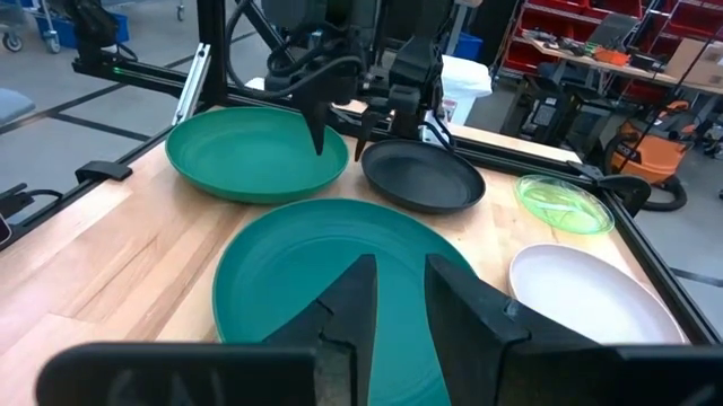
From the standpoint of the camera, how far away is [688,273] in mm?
1942

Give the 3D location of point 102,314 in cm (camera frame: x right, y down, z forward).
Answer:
(-22.3, 9.2, 30.9)

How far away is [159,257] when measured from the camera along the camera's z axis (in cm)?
36.9

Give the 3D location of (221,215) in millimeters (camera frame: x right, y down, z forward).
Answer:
(-170, 12, 438)

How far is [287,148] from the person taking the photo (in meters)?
0.596

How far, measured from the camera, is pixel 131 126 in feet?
7.078

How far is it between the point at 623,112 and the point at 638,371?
346.2 cm

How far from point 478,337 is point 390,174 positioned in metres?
0.516

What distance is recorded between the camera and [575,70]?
313.3 centimetres

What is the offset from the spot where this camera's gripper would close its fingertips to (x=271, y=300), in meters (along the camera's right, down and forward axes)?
(-0.094, 0.068, 0.222)

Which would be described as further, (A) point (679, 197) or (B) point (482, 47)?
(B) point (482, 47)

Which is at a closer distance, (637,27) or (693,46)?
(693,46)

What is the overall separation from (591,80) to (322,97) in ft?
11.597

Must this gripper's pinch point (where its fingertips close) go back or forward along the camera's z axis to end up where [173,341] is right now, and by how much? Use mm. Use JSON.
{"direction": "forward", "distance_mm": 190}

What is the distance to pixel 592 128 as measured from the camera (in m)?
2.658

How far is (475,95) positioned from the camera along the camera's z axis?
2.272m

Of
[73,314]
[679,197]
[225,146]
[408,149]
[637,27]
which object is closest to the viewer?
[73,314]

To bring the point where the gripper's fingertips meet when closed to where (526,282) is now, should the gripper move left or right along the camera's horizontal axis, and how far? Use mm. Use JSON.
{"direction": "right", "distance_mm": 185}

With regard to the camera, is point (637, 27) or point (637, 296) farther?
point (637, 27)

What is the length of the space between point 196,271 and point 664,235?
2.747 meters

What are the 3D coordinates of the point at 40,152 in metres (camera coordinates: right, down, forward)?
(-1.616, -0.264, 1.809)

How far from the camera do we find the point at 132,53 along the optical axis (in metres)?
0.727

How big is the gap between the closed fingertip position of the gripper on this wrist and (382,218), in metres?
0.317

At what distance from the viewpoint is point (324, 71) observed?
14.12 inches

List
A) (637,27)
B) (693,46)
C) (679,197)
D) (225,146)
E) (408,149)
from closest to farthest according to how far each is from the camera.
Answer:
(225,146)
(408,149)
(693,46)
(679,197)
(637,27)

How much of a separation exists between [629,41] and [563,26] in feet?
2.175

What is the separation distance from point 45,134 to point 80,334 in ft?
7.486
